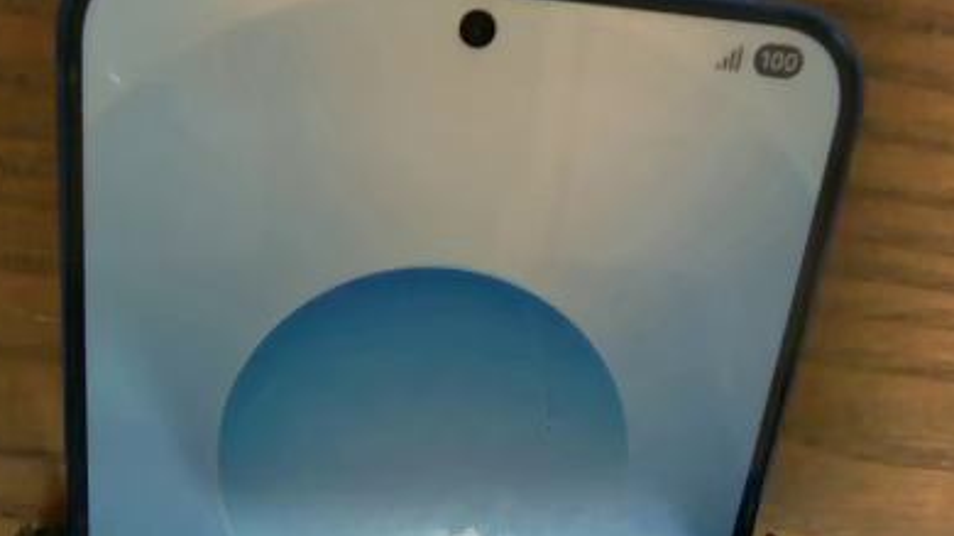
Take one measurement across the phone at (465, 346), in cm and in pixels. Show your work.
Physical span: about 7.3 cm
Edge pixels: (67, 346), (798, 346)
Span in pixels = 798 - 67 = 731 px
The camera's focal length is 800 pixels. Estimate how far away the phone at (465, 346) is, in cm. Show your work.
Distance = focal length * physical span / span in pixels = 800 * 7.3 / 731 = 8.0 cm
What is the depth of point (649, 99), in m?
0.071
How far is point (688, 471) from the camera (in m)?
0.084
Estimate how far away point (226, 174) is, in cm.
7.2
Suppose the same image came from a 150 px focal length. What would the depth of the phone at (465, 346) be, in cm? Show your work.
Distance = focal length * physical span / span in pixels = 150 * 7.3 / 731 = 1.5 cm
